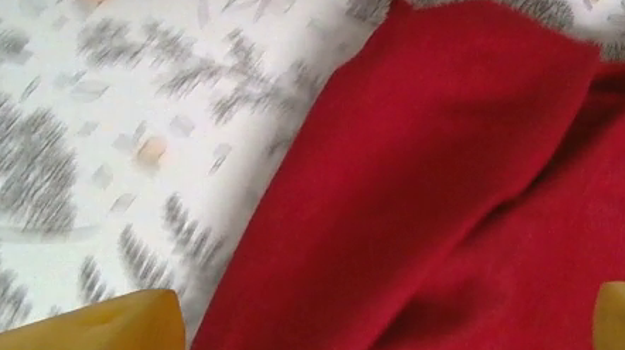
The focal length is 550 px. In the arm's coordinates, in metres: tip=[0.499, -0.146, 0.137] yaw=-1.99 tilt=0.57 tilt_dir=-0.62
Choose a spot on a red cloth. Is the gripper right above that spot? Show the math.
Red cloth: pixel (478, 172)
Going straight down, the gripper lands at: (355, 244)
Gap right in the image ~ 0.039 m
Gap up in the image ~ 0.022 m
Image right, in the arm's axes = (cos(yaw), sin(yaw)) = (cos(-1.99), sin(-1.99)) = (-0.407, -0.913)
Image up, in the arm's axes = (-sin(yaw), cos(yaw)) = (0.913, -0.407)
Move = gap right * image right + gap up * image up = 0.039 * (-0.407, -0.913) + 0.022 * (0.913, -0.407) = (0.004, -0.045) m
Goal = tip + move = (0.499, -0.146) + (0.004, -0.045) = (0.503, -0.191) m
Distance to move = sqrt(0.004**2 + (-0.045)**2) = 0.045 m
Lined up (within 0.02 m)? 0.045 >= 0.02, so no
